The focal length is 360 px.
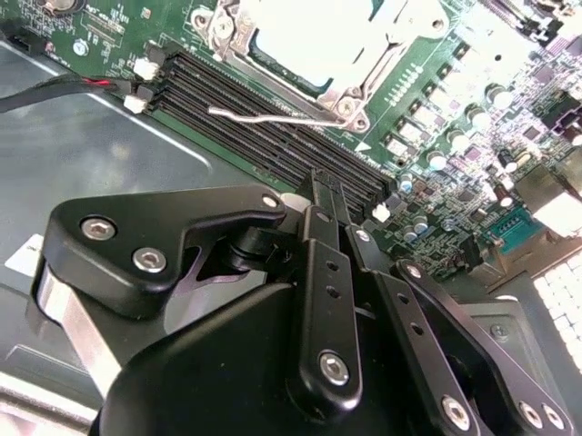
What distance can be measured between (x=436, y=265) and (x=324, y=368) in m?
0.197

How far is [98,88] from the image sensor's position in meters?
0.167

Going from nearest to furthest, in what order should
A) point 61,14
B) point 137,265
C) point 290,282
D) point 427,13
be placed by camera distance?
point 137,265 → point 290,282 → point 427,13 → point 61,14

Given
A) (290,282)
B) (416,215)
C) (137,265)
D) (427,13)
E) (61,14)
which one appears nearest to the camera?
(137,265)

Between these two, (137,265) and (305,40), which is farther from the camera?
(305,40)

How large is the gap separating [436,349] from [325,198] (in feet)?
0.243

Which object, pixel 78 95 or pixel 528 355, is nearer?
pixel 528 355

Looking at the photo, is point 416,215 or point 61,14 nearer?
point 61,14

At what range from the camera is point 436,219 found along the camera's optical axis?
21.7cm

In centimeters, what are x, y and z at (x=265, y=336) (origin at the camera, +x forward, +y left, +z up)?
(7.2, 0.5, -2.4)

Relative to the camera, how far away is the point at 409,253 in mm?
235

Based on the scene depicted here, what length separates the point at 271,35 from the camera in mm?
162

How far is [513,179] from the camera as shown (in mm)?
193

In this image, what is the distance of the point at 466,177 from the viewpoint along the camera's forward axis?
0.648 feet

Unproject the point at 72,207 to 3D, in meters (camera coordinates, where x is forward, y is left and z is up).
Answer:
(0.074, 0.045, 0.002)

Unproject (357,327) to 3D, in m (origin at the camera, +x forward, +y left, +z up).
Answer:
(0.088, -0.017, -0.027)

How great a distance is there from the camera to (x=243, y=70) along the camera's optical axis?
17.9cm

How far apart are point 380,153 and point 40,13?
19.0 cm

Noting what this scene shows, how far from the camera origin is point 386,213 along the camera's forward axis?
0.198 m

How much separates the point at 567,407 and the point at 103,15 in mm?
272

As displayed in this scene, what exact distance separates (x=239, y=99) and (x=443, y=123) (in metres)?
0.105

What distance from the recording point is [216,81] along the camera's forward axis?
0.184 metres

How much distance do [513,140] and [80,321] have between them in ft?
0.654
